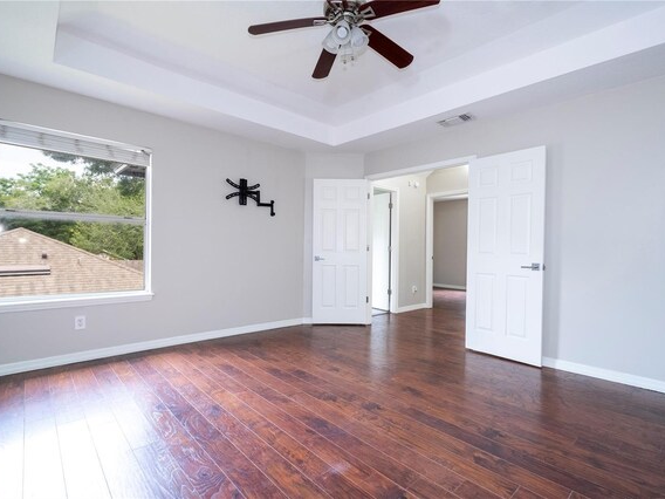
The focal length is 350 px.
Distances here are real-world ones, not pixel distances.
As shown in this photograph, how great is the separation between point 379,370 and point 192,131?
10.8 ft

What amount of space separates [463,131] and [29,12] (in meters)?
3.74

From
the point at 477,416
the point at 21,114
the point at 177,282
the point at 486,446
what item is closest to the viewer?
the point at 486,446

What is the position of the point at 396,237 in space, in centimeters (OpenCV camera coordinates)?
(108, -21, 581)

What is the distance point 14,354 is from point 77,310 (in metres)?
0.53

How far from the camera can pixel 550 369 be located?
3172 millimetres

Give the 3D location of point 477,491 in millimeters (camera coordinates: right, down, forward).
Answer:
(663, 1106, 1574)

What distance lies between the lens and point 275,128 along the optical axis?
4051mm

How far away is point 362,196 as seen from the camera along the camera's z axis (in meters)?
4.96

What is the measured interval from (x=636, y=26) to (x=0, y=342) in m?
5.41

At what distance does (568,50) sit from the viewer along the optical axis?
2645 mm

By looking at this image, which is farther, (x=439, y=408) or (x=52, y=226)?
(x=52, y=226)

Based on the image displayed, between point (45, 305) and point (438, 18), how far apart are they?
4.00 meters

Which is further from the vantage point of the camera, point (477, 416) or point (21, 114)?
point (21, 114)

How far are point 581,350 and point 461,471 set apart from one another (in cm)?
210

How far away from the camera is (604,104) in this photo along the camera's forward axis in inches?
115

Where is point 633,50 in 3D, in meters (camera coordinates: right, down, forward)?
(2.10, -1.38, 2.36)

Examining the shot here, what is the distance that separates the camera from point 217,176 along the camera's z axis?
13.8 ft

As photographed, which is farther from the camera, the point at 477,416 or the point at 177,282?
the point at 177,282

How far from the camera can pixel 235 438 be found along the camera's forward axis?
6.65ft

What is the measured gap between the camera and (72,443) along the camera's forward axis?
1981mm

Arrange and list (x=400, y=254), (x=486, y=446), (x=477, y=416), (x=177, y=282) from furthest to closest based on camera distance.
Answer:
(x=400, y=254), (x=177, y=282), (x=477, y=416), (x=486, y=446)

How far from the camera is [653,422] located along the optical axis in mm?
2196
